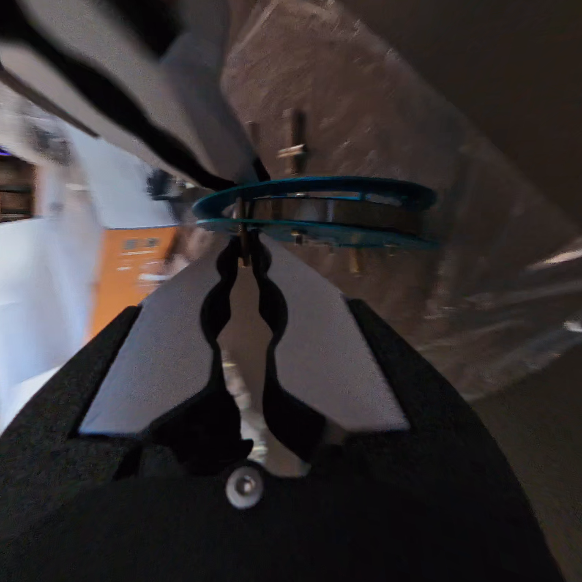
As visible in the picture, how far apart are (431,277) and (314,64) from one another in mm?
163

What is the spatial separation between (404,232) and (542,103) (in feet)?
0.282

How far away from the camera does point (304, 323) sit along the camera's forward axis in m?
0.090

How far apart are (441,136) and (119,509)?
20.7cm

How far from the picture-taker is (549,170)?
162 mm

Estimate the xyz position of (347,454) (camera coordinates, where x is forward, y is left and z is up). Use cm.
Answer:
(6.4, -0.9, -2.8)

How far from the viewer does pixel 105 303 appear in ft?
1.394

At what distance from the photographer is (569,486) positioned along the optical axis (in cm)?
18.1

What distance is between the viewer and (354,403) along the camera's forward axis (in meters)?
0.072

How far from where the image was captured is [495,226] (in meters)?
0.179

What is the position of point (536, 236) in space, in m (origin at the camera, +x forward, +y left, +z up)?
(0.169, -0.110, 0.026)

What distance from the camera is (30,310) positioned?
703 mm

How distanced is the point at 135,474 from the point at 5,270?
853mm

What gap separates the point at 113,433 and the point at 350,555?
1.70 inches

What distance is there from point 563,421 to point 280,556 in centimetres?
18.1

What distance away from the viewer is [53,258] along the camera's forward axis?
1.891 ft

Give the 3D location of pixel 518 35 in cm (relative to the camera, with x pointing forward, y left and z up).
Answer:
(15.9, -10.0, 11.6)

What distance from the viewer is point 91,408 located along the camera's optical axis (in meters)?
0.064
